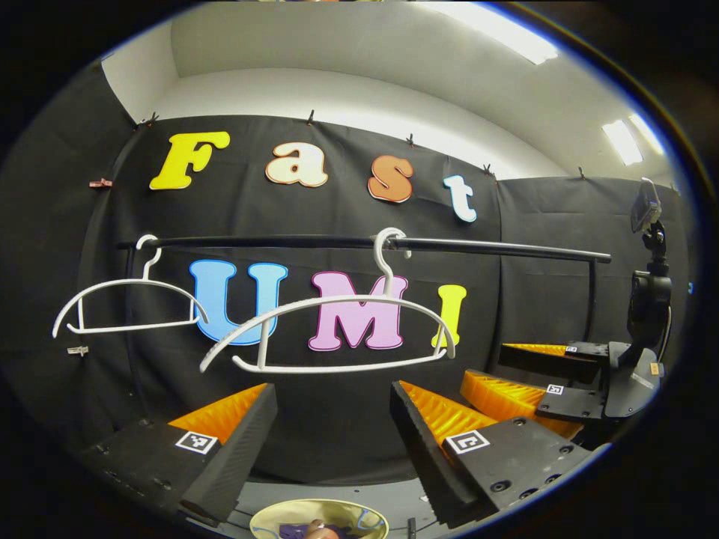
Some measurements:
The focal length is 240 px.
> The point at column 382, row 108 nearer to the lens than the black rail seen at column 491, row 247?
No
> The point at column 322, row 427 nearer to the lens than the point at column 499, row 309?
Yes
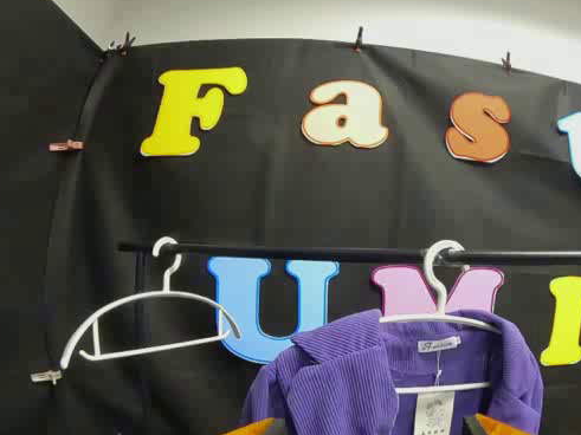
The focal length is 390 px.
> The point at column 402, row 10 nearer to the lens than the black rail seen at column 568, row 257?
No
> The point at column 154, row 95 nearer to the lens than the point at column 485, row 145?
No
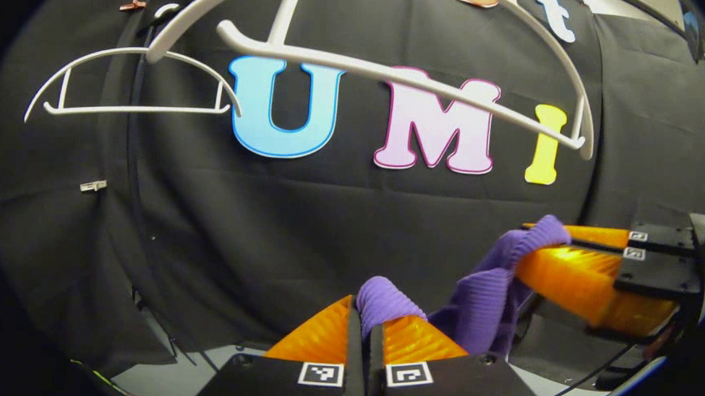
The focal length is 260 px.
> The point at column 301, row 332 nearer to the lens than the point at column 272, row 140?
Yes
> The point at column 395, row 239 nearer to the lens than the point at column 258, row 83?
No
